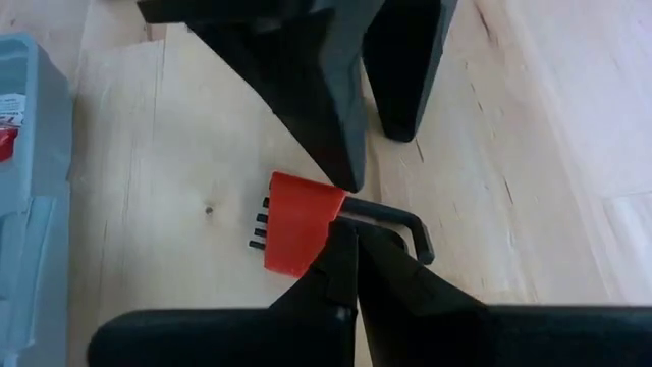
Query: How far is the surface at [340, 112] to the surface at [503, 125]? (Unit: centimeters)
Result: I get 8.6 cm.
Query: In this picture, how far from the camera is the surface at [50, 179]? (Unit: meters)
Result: Approximately 0.118 m.
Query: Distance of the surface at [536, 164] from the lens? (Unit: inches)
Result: It's 5.2 in away.
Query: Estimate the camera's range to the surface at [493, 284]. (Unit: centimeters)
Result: Looks like 11.9 cm.
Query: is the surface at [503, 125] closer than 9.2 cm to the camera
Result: No.
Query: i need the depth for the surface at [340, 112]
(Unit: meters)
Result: It's about 0.092 m away.
